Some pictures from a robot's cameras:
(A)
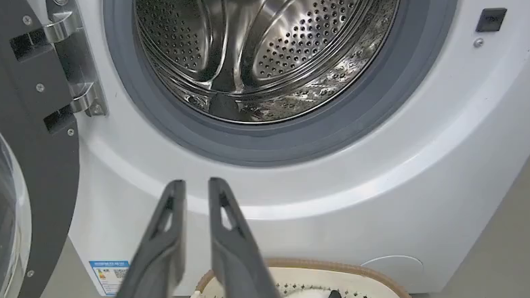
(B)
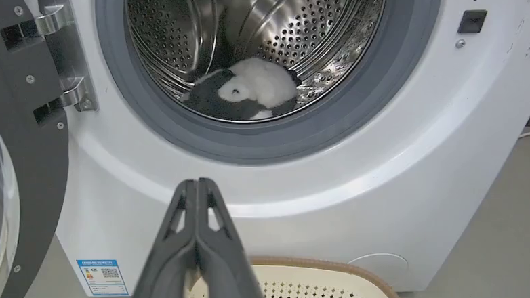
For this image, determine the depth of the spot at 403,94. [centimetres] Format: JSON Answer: {"estimate_cm": 41.2}
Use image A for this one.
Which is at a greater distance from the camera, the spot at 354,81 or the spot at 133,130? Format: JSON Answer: {"estimate": "spot at 354,81"}
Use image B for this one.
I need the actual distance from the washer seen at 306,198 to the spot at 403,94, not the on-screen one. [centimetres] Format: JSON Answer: {"estimate_cm": 17.6}
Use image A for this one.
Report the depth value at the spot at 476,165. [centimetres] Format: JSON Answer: {"estimate_cm": 44.2}
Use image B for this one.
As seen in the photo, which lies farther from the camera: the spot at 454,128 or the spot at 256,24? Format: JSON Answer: {"estimate": "spot at 256,24"}
